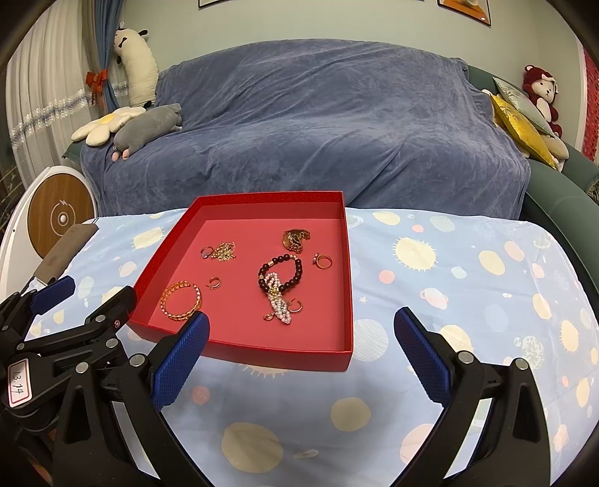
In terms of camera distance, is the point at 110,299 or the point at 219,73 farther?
the point at 219,73

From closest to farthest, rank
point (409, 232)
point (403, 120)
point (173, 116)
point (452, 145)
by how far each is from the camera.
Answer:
point (409, 232) < point (452, 145) < point (403, 120) < point (173, 116)

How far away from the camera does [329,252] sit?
12.01 inches

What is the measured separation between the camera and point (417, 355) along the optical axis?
2.98 inches

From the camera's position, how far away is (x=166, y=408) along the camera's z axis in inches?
6.07

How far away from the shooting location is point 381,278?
0.879 feet

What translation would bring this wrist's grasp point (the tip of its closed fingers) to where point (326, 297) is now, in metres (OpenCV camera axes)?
(0.029, 0.024, 0.123)

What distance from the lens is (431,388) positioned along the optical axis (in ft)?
0.196

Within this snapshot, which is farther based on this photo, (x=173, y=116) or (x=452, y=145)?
(x=173, y=116)

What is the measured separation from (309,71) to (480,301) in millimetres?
1197

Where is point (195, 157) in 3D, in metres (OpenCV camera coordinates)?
(-0.404, -0.334, 0.788)

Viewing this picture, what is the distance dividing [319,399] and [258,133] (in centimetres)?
87.1

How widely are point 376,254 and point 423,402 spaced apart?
0.655 feet

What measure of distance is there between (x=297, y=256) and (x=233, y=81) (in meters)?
1.227

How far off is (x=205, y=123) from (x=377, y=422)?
132.3cm

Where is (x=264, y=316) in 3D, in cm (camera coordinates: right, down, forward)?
(-3.8, 7.8, 23.7)

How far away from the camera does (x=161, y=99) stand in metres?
1.132

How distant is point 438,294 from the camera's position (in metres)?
0.240

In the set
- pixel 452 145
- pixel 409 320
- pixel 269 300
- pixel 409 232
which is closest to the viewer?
pixel 409 320

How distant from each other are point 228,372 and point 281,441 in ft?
0.280

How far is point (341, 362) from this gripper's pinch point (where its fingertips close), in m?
0.079

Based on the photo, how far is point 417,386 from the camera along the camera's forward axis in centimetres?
16.5

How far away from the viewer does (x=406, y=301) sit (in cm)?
23.8

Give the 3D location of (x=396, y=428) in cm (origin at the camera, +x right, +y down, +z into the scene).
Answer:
(8.4, 16.0, 13.8)

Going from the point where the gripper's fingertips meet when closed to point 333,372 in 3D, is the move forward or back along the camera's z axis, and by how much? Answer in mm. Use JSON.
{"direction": "forward", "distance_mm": 59}

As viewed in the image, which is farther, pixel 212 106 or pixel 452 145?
pixel 212 106

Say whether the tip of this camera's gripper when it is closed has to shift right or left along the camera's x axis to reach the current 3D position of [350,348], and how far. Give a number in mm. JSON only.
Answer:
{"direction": "right", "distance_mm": 37}
